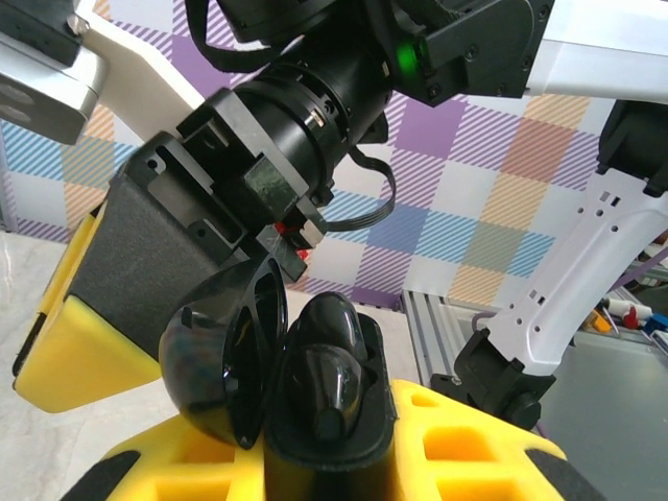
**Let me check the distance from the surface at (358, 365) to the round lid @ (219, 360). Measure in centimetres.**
approx 2.5 cm

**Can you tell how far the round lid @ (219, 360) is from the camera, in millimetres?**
Somewhere near 55 mm.

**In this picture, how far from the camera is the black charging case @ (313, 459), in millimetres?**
I'd estimate 56 mm.

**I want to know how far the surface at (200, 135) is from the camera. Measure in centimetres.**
The depth is 12.9 cm.

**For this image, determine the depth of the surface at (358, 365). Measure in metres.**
About 0.069 m from the camera.

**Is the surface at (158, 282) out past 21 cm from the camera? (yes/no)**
no

